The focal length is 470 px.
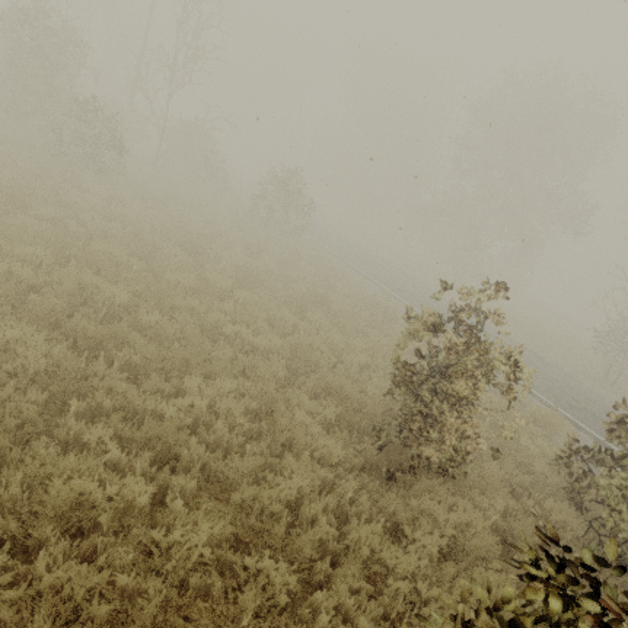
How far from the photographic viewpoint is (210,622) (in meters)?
3.95

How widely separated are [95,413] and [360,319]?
8.98 meters

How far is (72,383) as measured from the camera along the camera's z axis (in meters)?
5.98

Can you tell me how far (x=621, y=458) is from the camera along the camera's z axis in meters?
6.02

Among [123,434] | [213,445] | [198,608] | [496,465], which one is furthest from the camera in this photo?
[496,465]

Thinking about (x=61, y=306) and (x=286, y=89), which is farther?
(x=286, y=89)

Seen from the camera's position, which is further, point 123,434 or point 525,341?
point 525,341

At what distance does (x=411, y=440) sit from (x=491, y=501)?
77.2 inches

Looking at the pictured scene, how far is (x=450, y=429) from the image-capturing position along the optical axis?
602cm

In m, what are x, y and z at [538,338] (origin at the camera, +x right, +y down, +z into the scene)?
(13.09, 1.47, 25.93)

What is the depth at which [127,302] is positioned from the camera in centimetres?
866

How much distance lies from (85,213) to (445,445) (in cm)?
1061

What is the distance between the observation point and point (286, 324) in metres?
11.1

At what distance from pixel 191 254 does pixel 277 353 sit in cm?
555

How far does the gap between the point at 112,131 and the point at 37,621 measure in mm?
18667

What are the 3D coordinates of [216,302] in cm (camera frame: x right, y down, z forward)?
(-213, -22, 1074)

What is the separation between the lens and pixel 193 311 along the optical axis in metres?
10.3

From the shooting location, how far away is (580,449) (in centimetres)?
658

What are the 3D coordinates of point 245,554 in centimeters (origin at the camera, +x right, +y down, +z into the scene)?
(-66, 238, 451)

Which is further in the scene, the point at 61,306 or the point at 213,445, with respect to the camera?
the point at 61,306

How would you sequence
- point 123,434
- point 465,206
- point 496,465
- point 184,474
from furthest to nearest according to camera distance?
1. point 465,206
2. point 496,465
3. point 123,434
4. point 184,474

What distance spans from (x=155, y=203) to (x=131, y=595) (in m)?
15.4
